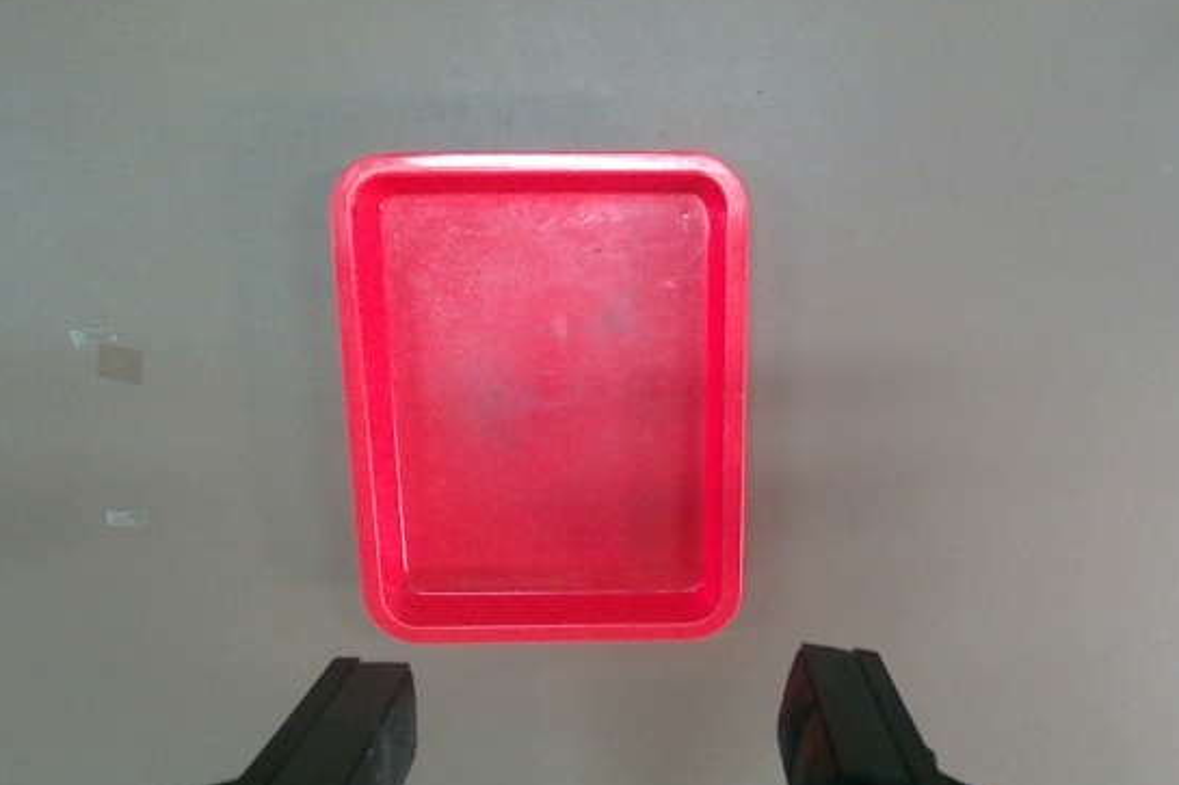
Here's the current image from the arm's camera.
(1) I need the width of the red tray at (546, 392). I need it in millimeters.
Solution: approximately 264 mm
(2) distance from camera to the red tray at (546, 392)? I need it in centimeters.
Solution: approximately 58 cm
